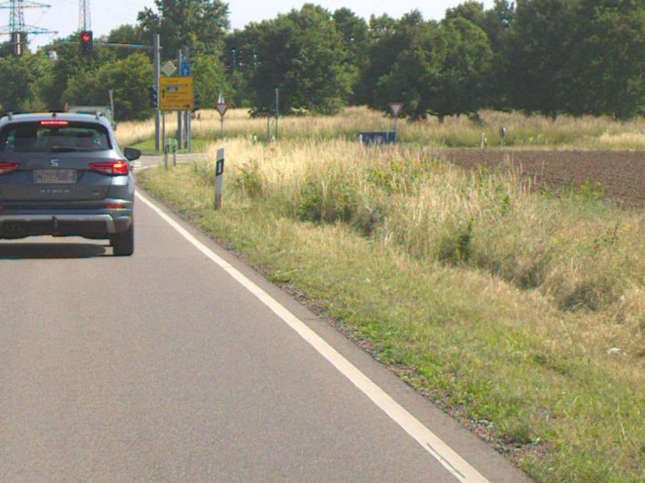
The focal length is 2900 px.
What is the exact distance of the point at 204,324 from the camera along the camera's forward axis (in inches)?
831

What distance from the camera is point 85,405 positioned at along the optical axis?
15263mm

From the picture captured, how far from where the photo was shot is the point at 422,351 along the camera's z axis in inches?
734

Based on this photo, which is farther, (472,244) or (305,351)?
(472,244)

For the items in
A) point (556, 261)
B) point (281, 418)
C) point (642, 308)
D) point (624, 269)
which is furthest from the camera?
point (556, 261)

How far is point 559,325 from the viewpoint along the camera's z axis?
2156 centimetres

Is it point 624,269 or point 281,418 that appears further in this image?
point 624,269

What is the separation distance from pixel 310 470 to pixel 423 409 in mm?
2821

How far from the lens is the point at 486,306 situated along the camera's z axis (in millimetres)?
23578

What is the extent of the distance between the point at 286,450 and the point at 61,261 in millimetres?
16894

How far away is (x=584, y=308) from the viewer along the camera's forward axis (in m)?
24.0

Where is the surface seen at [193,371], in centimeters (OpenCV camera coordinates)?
(-77, 77, 1724)

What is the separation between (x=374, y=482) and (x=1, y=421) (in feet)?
9.49

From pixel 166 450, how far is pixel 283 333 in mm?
7154

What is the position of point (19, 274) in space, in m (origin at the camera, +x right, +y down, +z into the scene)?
(-2.92, 0.32, 27.77)

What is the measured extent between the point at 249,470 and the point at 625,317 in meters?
10.2

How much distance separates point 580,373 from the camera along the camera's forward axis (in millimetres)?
18482

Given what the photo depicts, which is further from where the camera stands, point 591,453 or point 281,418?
point 281,418

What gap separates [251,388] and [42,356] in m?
2.44

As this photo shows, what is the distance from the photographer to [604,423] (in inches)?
582

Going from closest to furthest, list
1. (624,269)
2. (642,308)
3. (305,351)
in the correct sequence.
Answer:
(305,351) → (642,308) → (624,269)

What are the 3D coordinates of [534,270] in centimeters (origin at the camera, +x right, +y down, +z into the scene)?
(204, 27, 2818)

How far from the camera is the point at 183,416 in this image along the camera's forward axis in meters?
14.7
